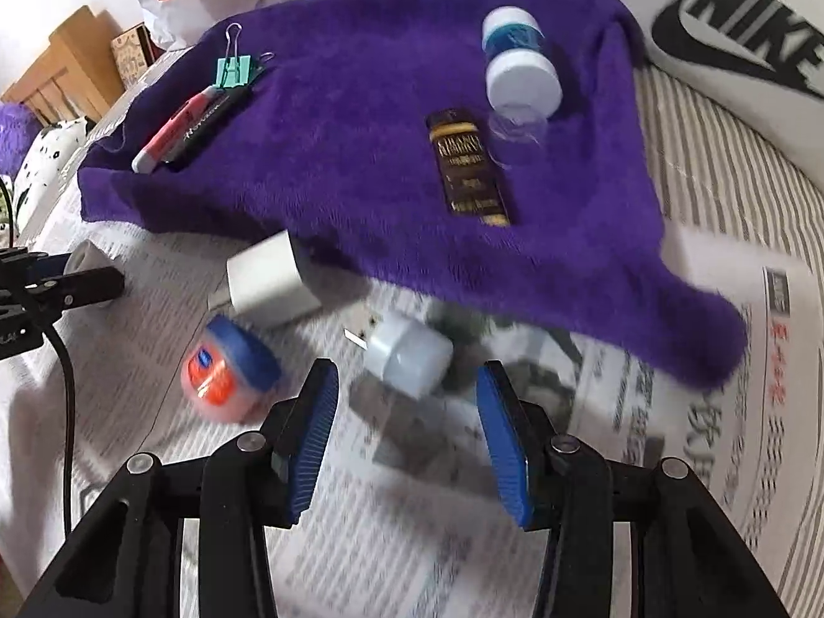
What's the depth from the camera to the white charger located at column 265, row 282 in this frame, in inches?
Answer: ~5.2 inches
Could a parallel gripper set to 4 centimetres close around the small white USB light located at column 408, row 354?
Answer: yes
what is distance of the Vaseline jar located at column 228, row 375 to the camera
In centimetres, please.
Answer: ~12.0 centimetres
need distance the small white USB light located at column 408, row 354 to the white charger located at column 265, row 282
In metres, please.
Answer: ~0.058 metres
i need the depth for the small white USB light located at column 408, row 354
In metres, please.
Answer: ~0.115 metres
